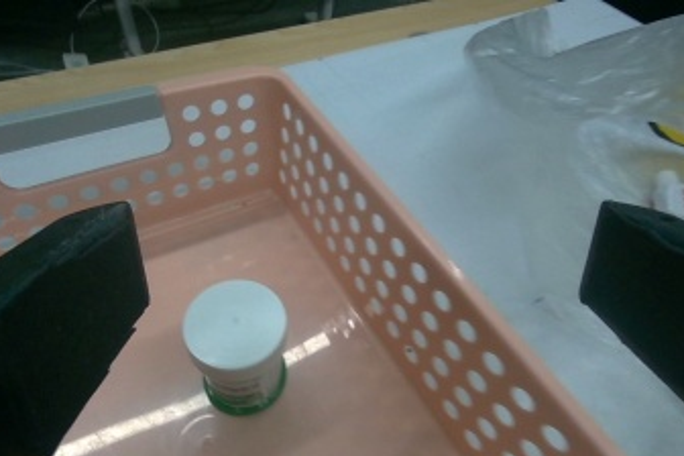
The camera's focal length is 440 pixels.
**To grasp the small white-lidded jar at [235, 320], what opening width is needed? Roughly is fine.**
4 cm

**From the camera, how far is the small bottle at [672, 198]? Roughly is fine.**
31 cm

